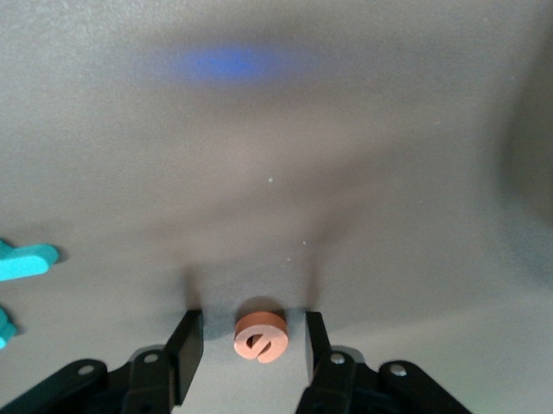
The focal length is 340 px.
The depth offset of the spot at column 257, row 343 relative to the spot at column 174, row 55 is 5 cm.
A string stretched from the spot at column 170, row 318 to the spot at column 289, row 272 would measure 6 cm.
Between the spot at column 257, row 343 and the spot at column 294, row 400, the distance is 6 cm.
Looking through the camera, the spot at column 196, row 253 is about 14 cm away.
